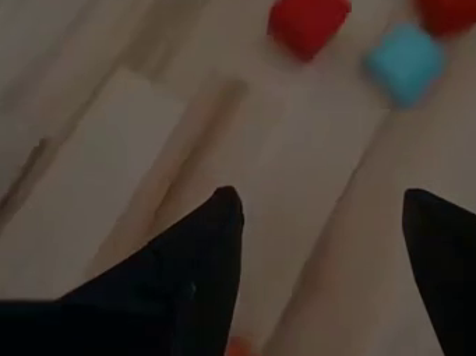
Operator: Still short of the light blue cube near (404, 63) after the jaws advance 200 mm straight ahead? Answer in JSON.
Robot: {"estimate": false}
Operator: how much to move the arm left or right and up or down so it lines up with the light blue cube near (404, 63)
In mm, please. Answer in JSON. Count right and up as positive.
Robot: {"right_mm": 50, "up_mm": 10}
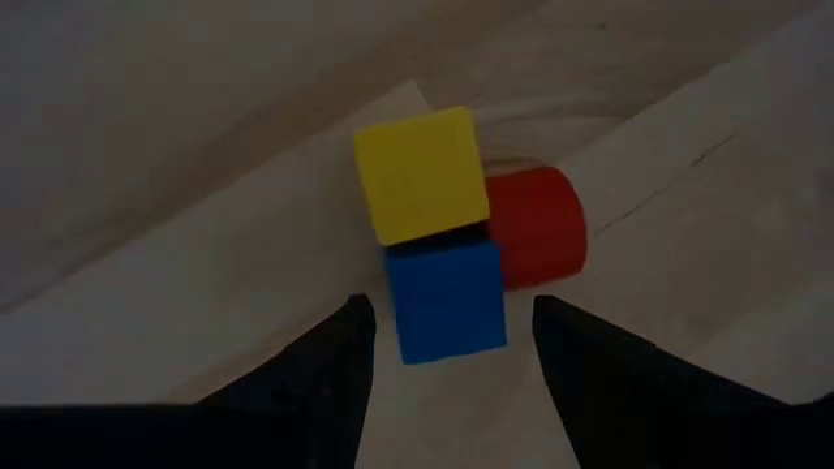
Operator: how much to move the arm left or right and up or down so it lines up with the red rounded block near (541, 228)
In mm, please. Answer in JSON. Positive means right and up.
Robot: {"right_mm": 25, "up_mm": 17}
